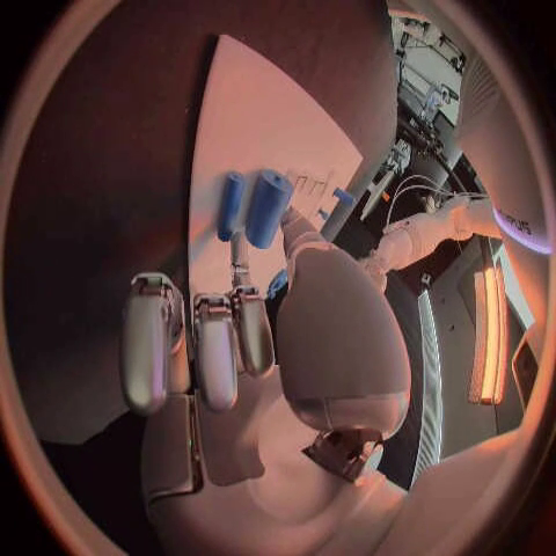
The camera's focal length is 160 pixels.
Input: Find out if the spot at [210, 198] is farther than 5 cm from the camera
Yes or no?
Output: yes
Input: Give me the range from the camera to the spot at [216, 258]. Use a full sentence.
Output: The distance between the lens and the spot at [216, 258] is 16.3 cm.
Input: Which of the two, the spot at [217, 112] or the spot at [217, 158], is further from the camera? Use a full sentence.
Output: Between the spot at [217, 158] and the spot at [217, 112], the one that lies farther from the camera is the spot at [217, 158].
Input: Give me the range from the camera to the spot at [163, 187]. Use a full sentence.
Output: Along the camera's viewing axis, the spot at [163, 187] is 7.8 cm out.
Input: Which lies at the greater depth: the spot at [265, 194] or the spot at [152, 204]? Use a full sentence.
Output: Of the spot at [265, 194] and the spot at [152, 204], the more remote from the camera is the spot at [265, 194].
